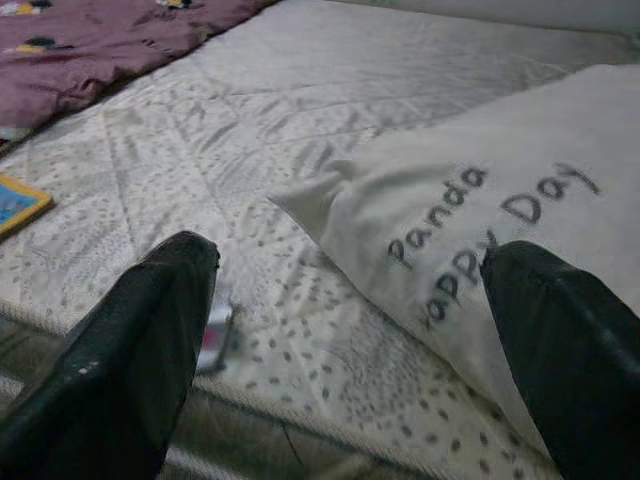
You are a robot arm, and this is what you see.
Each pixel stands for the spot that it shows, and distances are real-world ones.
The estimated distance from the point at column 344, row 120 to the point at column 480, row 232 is 452 millimetres.
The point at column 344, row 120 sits 666 millimetres from the camera.
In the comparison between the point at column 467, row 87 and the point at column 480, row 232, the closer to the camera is the point at column 480, row 232.
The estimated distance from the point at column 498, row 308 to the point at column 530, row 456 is 239 millimetres.
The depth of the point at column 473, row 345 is 259 millimetres.
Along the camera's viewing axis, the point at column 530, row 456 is 273 millimetres out.
